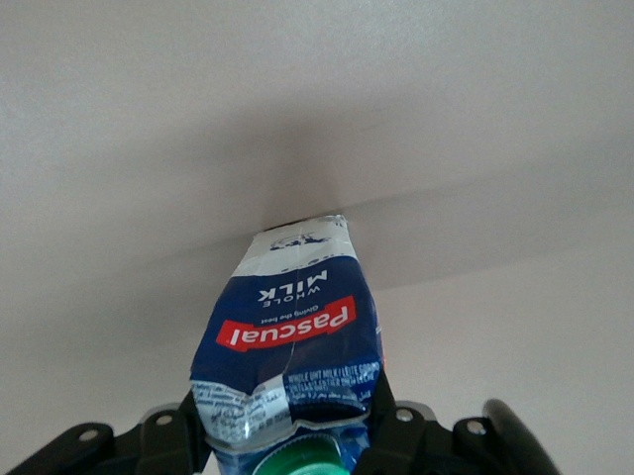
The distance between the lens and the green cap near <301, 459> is 0.124 m.
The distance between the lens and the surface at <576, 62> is 0.252 m.
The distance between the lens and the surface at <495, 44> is 0.249 m.
